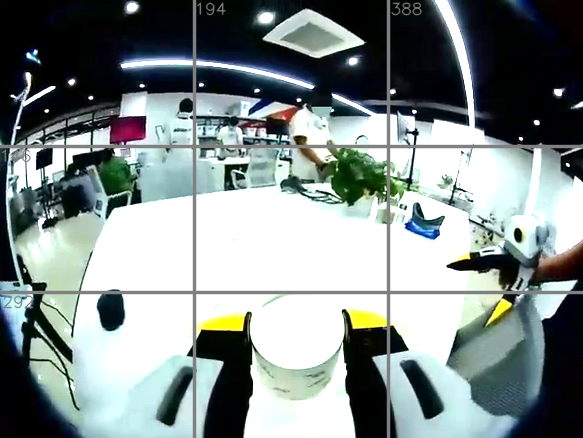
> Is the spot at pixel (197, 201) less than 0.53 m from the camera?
No.
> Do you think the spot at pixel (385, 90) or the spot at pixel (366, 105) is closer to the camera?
Looks like the spot at pixel (385, 90).
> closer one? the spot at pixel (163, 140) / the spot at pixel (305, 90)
The spot at pixel (163, 140), by the look of it.
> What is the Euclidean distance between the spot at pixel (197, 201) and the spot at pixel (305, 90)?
It's about 5.65 m.
